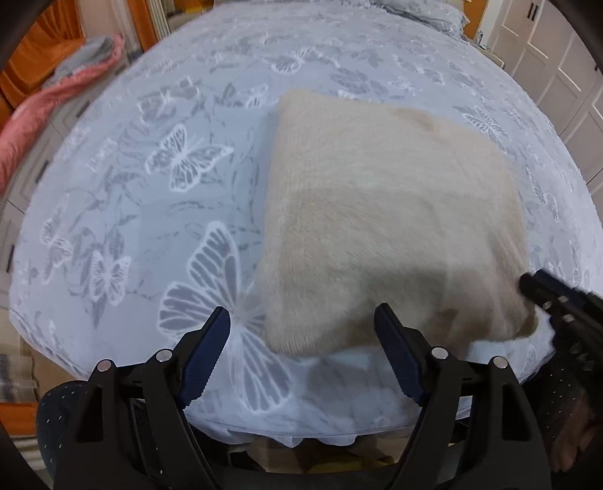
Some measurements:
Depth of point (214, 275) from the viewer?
18.6 cm
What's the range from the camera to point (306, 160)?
15.1 cm
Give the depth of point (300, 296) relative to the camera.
11.6 cm
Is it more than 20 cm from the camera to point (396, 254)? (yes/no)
no
